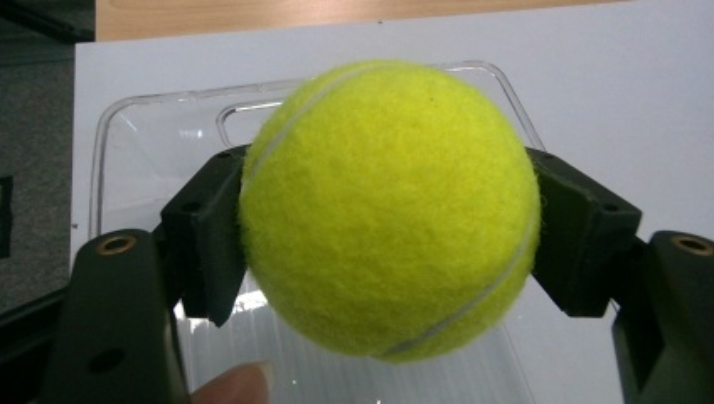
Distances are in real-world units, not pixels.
**Question:** Between point [696, 47] and point [580, 248], how far is it?
**Answer:** approx. 14 inches

**Question:** Find the depth of point [32, 34].
**Answer:** approx. 41 inches

**Question:** Point [34, 327] is it farther from camera than point [329, 359]?
**Answer:** no

**Question:** Please report the distance between the lens and point [576, 273].
**Answer:** approx. 3 inches

**Question:** Verify: point [431, 265] has smaller depth from the camera than point [696, 47].
**Answer:** yes

**Question:** is the camera less than 5 inches away from point [580, 248]
**Answer:** yes

